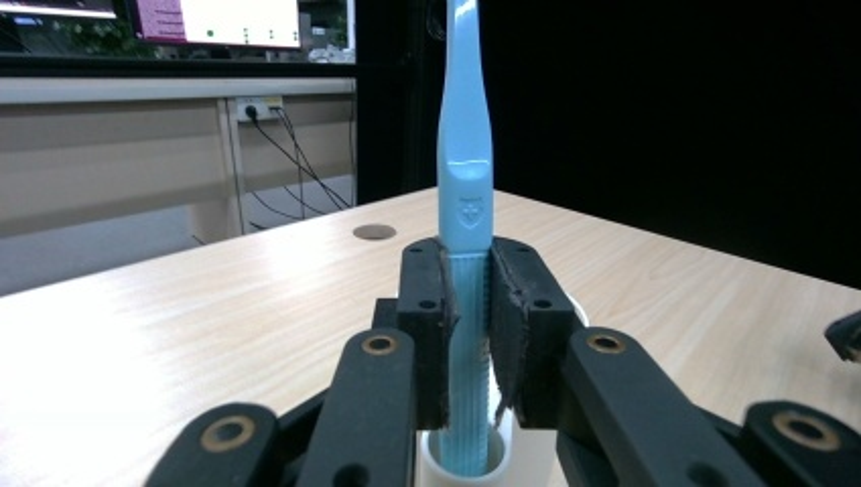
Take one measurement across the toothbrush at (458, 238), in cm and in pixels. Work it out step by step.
Physical span: about 1.1 cm
Endpoints: (439, 238), (490, 238)
Apparent span = 490 - 439 = 51 px
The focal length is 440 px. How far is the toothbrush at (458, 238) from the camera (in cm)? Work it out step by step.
Distance = focal length * physical span / apparent span = 440 * 1.1 / 51 = 9.5 cm
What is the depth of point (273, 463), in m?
0.06
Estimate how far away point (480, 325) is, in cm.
10.1
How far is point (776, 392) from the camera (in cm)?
28.0
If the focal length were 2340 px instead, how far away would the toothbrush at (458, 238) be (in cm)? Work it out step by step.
Distance = focal length * physical span / apparent span = 2340 * 1.1 / 51 = 50.5 cm
